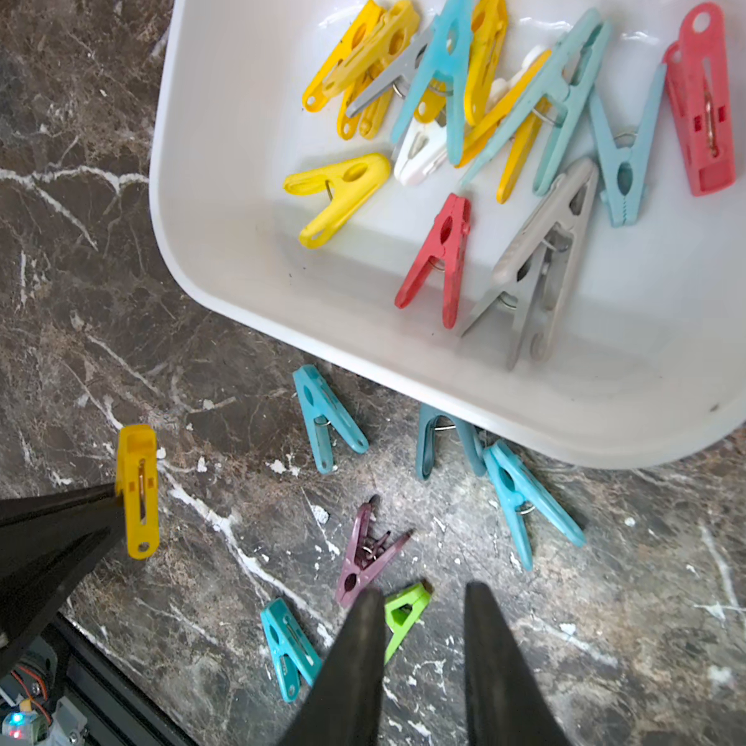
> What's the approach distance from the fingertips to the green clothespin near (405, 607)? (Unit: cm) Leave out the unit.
8.9
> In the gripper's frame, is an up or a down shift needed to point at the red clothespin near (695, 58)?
up
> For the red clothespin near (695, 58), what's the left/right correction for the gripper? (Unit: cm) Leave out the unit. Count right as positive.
9.2
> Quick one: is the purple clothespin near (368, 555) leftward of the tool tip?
Yep.
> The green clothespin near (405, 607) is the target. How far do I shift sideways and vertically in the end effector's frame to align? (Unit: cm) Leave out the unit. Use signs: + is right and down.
[-1.0, 12.4]
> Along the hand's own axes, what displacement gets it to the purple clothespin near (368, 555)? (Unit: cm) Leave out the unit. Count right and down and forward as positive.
[-3.1, 9.9, 10.0]
